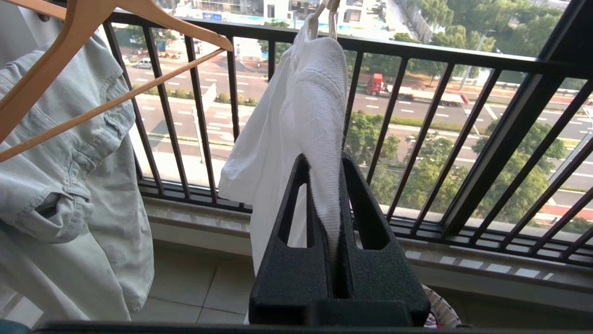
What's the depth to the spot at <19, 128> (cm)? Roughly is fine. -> ~43cm
